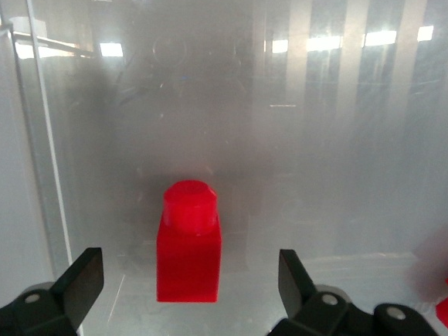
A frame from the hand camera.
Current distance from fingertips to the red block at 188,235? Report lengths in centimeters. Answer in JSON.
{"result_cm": 3.2}
